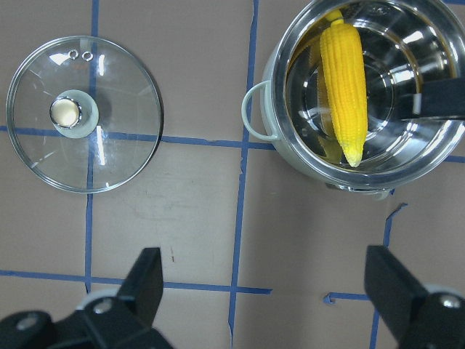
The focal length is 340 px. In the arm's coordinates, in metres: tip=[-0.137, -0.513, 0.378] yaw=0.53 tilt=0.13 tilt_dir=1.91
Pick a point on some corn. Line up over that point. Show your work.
Corn: at (339, 41)
Spot straight below the gripper: (245, 179)
Gap right in the image ≈ 0.117 m
Gap up in the image ≈ 0.180 m
Image right, in the arm's axes = (cos(yaw), sin(yaw)) = (cos(0.53), sin(0.53)) = (0.863, 0.506)
Image up, in the arm's axes = (-sin(yaw), cos(yaw)) = (-0.506, 0.863)
Move = gap right × image right + gap up × image up = 0.117 × (0.863, 0.506) + 0.180 × (-0.506, 0.863) = (0.010, 0.215) m
Goal = tip + move = (-0.137, -0.513) + (0.010, 0.215) = (-0.127, -0.298) m
Distance to move = √(0.010² + 0.215²) = 0.215 m
Already lined up (within 0.02 m)? 0.215 ≥ 0.02, so no
